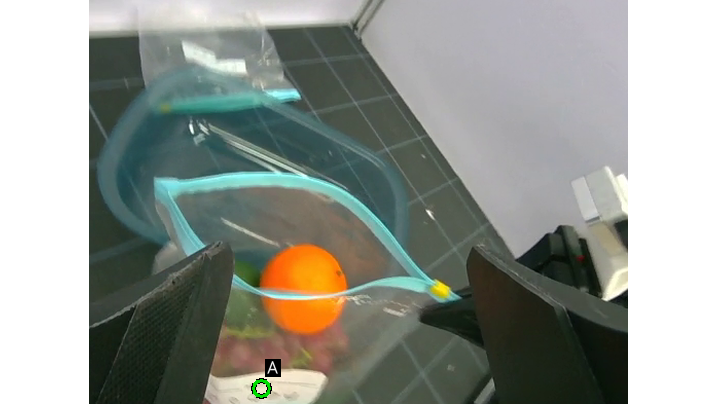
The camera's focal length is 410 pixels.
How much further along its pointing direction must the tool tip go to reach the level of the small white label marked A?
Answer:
1.0 cm
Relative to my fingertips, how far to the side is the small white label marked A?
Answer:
left: 7.3 cm
